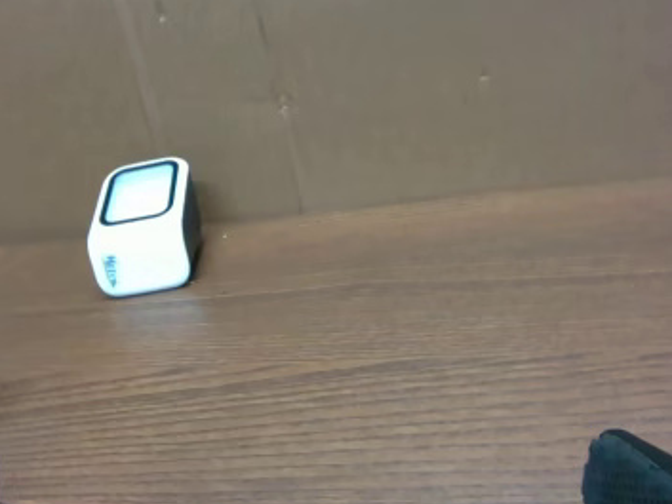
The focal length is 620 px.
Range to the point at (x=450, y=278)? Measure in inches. about 19.4 inches
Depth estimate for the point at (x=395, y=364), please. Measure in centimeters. about 40.9 centimeters
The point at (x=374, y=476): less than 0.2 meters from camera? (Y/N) N
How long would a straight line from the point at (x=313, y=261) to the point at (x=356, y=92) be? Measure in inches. about 6.7 inches
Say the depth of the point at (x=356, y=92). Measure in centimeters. about 59.3 centimeters
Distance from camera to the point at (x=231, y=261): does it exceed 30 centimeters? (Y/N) Y
